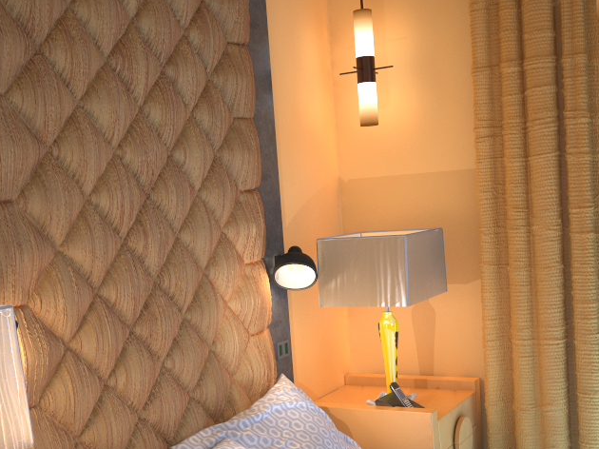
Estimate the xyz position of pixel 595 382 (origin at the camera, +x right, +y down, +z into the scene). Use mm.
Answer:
(1275, 681, 3593)

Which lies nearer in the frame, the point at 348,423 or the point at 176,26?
the point at 176,26

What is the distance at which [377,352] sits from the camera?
4314 mm

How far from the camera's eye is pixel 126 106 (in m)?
2.78

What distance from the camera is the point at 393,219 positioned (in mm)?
4232

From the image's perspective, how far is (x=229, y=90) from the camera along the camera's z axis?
132 inches

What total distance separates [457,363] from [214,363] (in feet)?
4.81

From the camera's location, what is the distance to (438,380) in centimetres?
407

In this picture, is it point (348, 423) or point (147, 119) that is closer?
point (147, 119)

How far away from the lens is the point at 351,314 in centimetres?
437

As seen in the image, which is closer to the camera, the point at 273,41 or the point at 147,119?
the point at 147,119

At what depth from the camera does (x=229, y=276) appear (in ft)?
10.7

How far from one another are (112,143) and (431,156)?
1.85 m

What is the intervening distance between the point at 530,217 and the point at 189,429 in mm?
1770

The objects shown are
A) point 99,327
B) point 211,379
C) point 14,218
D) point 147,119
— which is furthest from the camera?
point 211,379

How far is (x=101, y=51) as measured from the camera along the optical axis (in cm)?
274

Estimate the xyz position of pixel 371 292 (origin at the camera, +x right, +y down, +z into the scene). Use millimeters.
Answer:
(303, 287, 3546)

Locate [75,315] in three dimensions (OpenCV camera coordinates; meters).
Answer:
(-0.67, 0.27, 2.52)

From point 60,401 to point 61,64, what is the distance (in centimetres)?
100

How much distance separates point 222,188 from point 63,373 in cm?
104

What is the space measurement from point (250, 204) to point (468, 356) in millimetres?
1411

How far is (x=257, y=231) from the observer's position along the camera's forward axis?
3.43 meters

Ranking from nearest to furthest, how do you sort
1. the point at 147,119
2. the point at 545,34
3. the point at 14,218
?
the point at 14,218, the point at 147,119, the point at 545,34
